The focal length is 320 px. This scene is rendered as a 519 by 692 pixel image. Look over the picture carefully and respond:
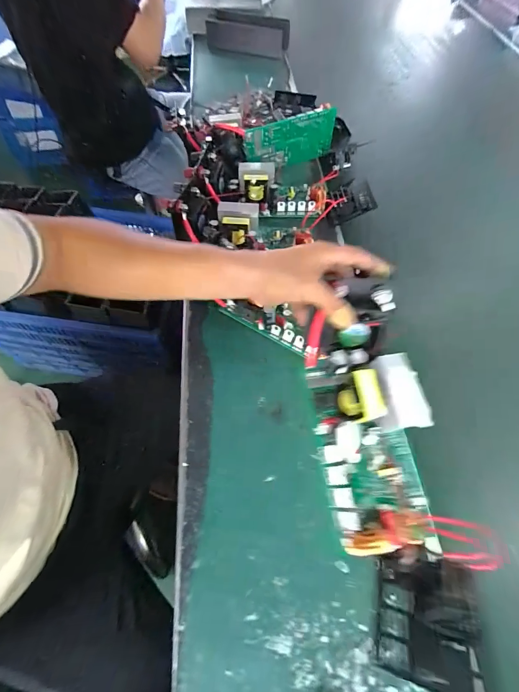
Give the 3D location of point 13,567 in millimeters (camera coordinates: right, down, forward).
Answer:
(-279, 252, 359)

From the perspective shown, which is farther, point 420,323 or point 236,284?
point 420,323

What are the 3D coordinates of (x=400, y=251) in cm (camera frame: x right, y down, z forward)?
(58.9, -39.5, 131.9)

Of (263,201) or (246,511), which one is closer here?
(246,511)

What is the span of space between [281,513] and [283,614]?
90 mm

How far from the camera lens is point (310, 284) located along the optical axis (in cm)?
30.5

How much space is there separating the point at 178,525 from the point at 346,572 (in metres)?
0.190

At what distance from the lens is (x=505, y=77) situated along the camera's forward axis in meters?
1.126

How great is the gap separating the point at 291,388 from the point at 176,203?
341 millimetres

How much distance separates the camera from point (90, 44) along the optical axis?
1.023 metres

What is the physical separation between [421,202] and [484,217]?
0.250m

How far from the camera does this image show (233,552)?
34.5 centimetres

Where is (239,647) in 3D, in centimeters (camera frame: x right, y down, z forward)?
(-1.9, 29.1, 30.6)

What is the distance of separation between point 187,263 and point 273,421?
0.745 feet

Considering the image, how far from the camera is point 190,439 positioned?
0.406 meters

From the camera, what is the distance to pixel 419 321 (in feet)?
3.767

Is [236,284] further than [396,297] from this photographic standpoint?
No

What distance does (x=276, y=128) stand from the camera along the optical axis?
2.001 ft

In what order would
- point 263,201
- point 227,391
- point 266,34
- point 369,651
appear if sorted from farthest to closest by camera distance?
point 266,34 > point 263,201 > point 227,391 > point 369,651

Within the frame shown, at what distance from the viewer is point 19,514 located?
0.357 meters

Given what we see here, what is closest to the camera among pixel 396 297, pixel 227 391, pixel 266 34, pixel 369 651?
pixel 369 651

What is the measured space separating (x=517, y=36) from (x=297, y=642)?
5.757 ft

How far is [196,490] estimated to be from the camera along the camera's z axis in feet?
1.224
